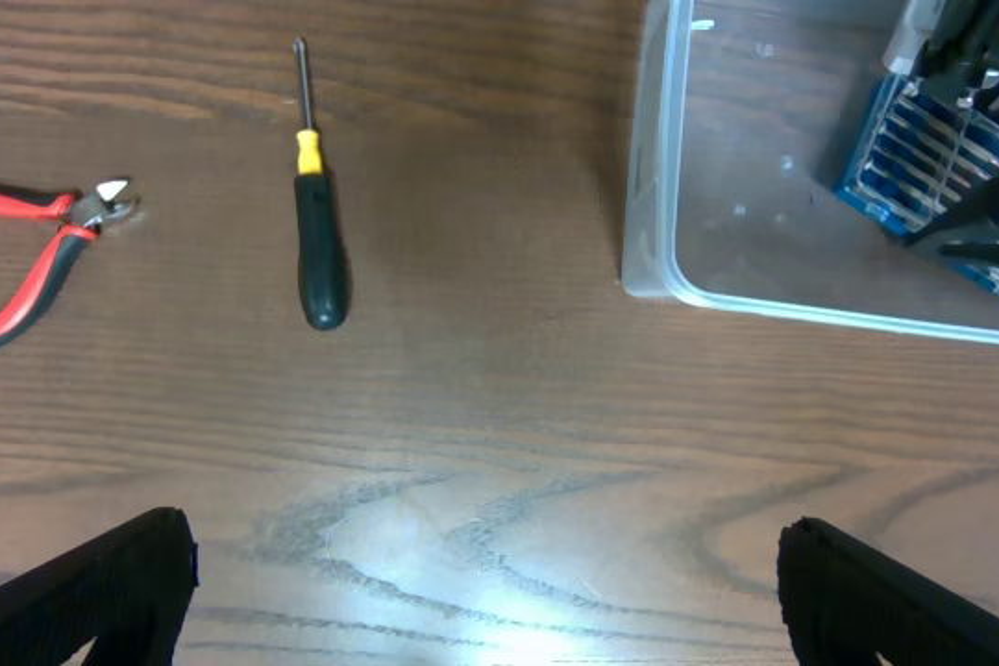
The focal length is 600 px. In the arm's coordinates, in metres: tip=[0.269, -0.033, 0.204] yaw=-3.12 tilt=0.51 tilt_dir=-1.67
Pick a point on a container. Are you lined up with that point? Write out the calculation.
Container: at (763, 67)
Going straight down, the gripper lands at: (456, 421)
Error right in the image ≈ 0.162 m
Error up in the image ≈ 0.194 m
Image right, in the arm's axes = (cos(yaw), sin(yaw)) = (cos(-3.12), sin(-3.12)) = (-1.000, -0.022)
Image up, in the arm's axes = (-sin(yaw), cos(yaw)) = (0.022, -1.000)
Move = error right × image right + error up × image up = 0.162 × (-1.000, -0.022) + 0.194 × (0.022, -1.000) = (-0.158, -0.198) m
New position = tip + move = (0.269, -0.033) + (-0.158, -0.198) = (0.111, -0.231) m
Distance to move = √((-0.158)² + (-0.198)²) = 0.253 m
Lined up (within 0.02 m)? 0.253 ≥ 0.02, so no
